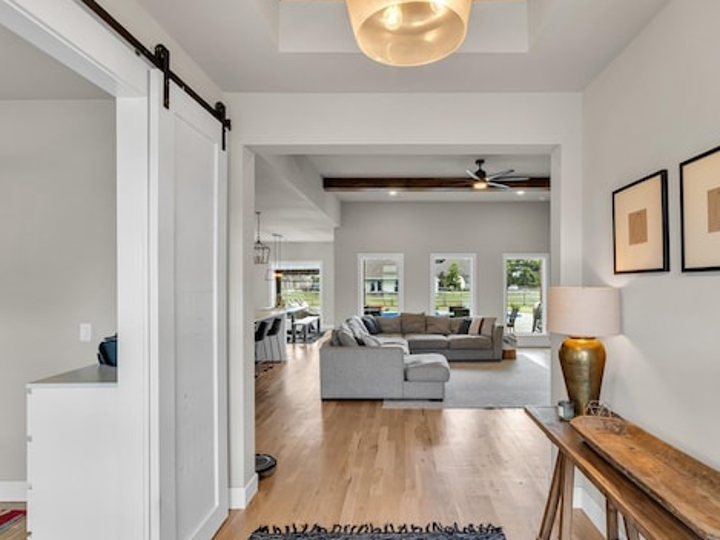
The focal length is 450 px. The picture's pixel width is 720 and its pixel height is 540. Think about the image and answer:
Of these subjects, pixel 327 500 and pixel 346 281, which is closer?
pixel 327 500

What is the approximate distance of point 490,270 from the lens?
380 inches

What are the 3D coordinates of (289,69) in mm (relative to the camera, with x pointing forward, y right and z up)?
(2709, -395, 1164)

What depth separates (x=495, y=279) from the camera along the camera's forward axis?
31.6 ft

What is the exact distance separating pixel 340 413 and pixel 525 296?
618 cm

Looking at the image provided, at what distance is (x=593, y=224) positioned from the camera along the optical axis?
2.64 m

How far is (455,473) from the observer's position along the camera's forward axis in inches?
130

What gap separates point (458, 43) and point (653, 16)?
1124 millimetres

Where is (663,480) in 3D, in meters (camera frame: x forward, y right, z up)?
(1.39, 1.04, -0.72)

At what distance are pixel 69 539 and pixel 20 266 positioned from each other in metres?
1.91

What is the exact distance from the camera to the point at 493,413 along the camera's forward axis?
4.87 metres

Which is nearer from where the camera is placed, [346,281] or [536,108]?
[536,108]

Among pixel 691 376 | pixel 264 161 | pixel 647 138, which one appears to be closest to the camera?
pixel 691 376

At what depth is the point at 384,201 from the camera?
32.6 ft

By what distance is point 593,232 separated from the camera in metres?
2.64

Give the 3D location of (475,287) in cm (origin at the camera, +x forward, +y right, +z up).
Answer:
(968, 260, -40)

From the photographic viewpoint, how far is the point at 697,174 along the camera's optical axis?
5.45ft

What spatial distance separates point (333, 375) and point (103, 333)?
287 centimetres

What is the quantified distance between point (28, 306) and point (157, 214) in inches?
72.6

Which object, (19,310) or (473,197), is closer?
(19,310)

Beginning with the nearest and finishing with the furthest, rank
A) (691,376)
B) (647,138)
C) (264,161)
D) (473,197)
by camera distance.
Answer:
1. (691,376)
2. (647,138)
3. (264,161)
4. (473,197)

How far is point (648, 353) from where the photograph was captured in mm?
1989

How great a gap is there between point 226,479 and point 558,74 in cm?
321
